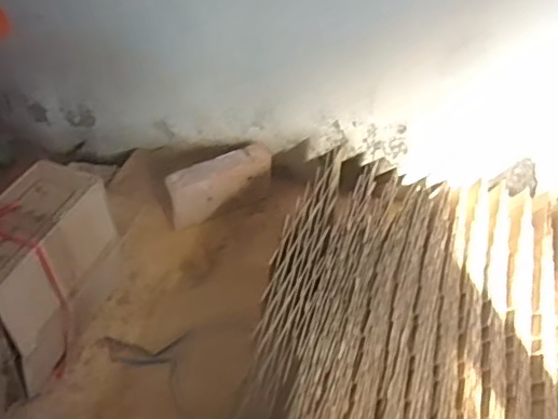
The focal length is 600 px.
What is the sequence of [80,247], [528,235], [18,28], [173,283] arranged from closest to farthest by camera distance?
[80,247] → [528,235] → [173,283] → [18,28]

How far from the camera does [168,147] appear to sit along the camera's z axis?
57.99 inches

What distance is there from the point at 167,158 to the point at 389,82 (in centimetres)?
55.3

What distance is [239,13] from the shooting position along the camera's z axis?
123.9 cm

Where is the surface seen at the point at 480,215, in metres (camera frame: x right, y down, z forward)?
(0.360, 0.011, 1.080)

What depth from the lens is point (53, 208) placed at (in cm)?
92.7

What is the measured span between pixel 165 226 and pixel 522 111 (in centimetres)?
76.9

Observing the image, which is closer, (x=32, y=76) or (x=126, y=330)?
(x=126, y=330)

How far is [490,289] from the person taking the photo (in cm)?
96.3

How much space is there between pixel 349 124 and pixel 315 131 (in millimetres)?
74

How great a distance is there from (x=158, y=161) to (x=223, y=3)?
41.0cm

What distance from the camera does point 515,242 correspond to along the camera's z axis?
3.494 ft

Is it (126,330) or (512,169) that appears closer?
(126,330)

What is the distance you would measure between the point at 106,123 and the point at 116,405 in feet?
2.397

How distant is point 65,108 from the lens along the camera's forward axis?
4.862 feet

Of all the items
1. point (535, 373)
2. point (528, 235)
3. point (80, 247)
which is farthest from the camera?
point (528, 235)

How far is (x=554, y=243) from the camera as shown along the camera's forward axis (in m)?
1.073

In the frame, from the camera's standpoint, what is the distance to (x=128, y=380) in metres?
1.045

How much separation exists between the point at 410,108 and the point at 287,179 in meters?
0.330

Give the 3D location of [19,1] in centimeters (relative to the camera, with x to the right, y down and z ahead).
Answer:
(-58.1, -46.6, 134.4)

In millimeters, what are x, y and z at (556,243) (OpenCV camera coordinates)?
(492, 60, 1076)

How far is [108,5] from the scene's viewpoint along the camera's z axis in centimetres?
131.6

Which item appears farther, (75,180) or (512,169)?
(512,169)
